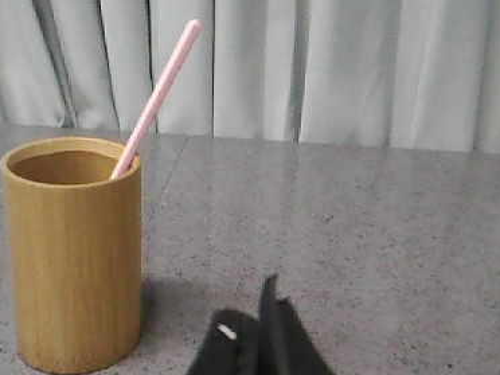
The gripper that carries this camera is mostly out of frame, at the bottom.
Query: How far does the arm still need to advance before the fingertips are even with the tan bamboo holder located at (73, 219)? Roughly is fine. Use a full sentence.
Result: Counting only the direction the gripper points, the tan bamboo holder is ahead of the jaw tips by 242 millimetres.
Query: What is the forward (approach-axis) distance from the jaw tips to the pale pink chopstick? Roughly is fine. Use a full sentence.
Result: For the fingertips to be even with the pale pink chopstick, the arm must advance 307 millimetres.
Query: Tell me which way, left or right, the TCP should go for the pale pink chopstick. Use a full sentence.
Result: Relative to the gripper, the pale pink chopstick is on the left.
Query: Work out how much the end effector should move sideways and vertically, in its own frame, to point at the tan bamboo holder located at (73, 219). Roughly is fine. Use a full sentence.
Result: Move the gripper 100 millimetres to the left and 83 millimetres down.
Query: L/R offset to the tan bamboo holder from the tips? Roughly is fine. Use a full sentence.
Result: The side-to-side move that centers the gripper on the tan bamboo holder is 100 millimetres to the left.
